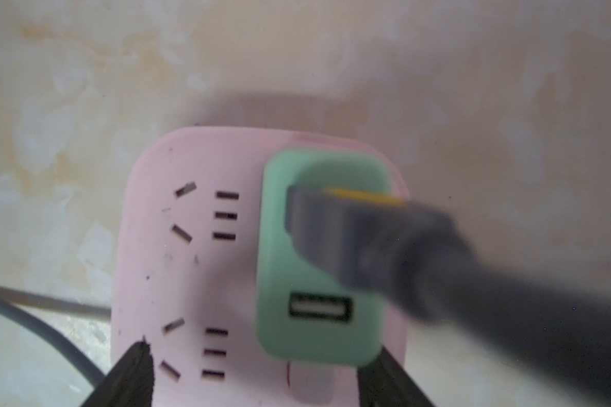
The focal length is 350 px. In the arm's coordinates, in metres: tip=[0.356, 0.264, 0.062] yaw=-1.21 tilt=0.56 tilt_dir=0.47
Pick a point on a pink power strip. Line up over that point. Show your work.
Pink power strip: at (234, 397)
Spot straight below the gripper: (260, 338)
Error right in the image ≈ -0.008 m
Error up in the image ≈ -0.018 m
Image right, in the arm's axes = (cos(yaw), sin(yaw)) = (cos(-1.21), sin(-1.21)) = (0.353, -0.936)
Image up, in the arm's axes = (-sin(yaw), cos(yaw)) = (0.936, 0.353)
Move = error right × image right + error up × image up = -0.008 × (0.353, -0.936) + (-0.018) × (0.936, 0.353) = (-0.020, 0.001) m
New position = tip + move = (0.356, 0.264) + (-0.020, 0.001) = (0.336, 0.265) m
Length of the move = √((-0.020)² + 0.001²) = 0.02002 m
Lined up before moving (within 0.02 m)? 0.02002 ≥ 0.02, so no
